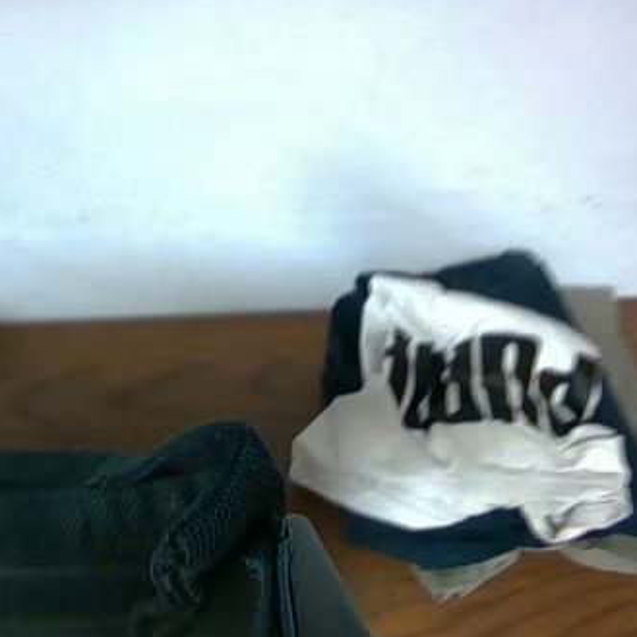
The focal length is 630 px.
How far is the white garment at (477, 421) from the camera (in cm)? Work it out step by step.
True size ≈ 20.3 cm
Edges: (362, 389), (626, 464)
Size in pixels = √((626 − 362)² + (464 − 389)²) = 274 px
Depth = focal length × true size ÷ size in pixels = 630 × 20.3 ÷ 274 = 46.7 cm
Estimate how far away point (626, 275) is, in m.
0.644
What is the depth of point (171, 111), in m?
0.488
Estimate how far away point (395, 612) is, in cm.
49.8
